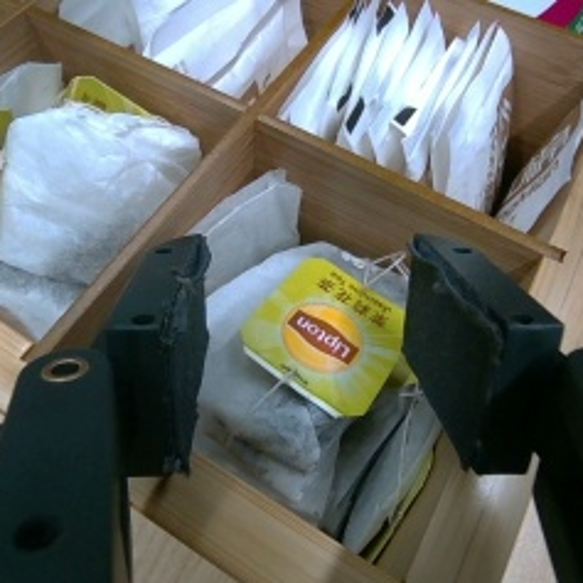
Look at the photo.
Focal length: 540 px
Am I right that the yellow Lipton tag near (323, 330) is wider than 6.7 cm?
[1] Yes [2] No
2
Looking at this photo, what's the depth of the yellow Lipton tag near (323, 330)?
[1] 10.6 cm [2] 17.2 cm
1
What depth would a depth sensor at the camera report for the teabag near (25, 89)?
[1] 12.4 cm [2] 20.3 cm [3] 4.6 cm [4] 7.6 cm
1
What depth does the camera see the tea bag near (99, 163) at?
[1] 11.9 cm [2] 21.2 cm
1
